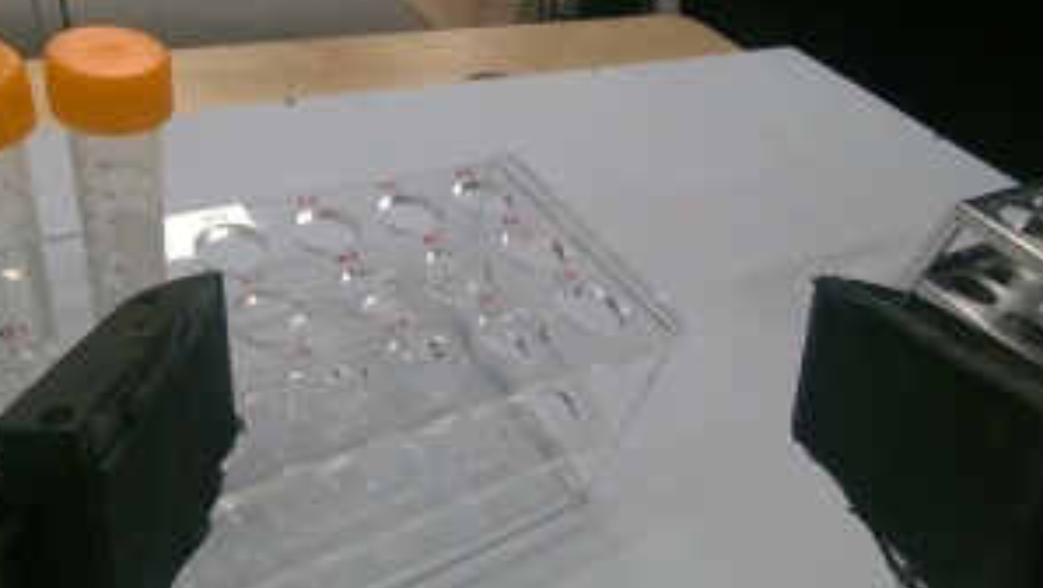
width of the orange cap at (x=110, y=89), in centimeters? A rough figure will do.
roughly 2 cm
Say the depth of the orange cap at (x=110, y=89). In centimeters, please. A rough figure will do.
roughly 13 cm
